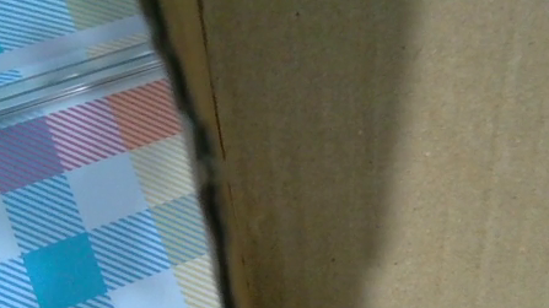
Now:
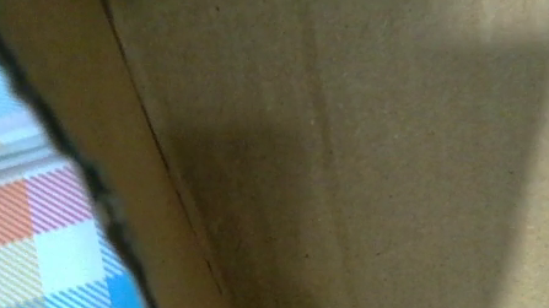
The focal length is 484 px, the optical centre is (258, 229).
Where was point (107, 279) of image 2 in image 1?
[23, 255]
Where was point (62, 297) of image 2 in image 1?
out of view
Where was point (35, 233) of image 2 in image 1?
out of view
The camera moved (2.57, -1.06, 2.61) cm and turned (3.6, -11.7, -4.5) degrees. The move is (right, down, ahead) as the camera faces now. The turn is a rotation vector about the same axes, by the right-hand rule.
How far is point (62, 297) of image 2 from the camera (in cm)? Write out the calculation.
Match in image 1: out of view, so can't triangulate
Depth ≈ 64.3 cm
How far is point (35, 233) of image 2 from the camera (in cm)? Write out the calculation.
Match in image 1: out of view, so can't triangulate
Depth ≈ 66.6 cm
